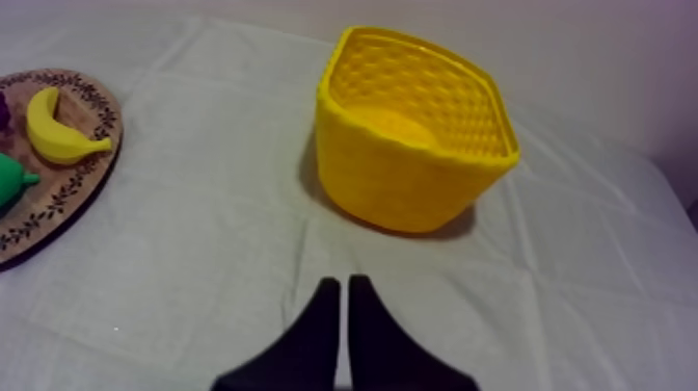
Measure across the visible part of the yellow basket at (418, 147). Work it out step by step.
True size ≈ 15.4 cm
Opposite edges: (317, 94), (497, 177)
Size in the image = √((497 − 317)² + (177 − 94)²) = 198 px
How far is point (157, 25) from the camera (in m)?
0.518
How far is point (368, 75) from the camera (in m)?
0.457
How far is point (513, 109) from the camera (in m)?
0.621
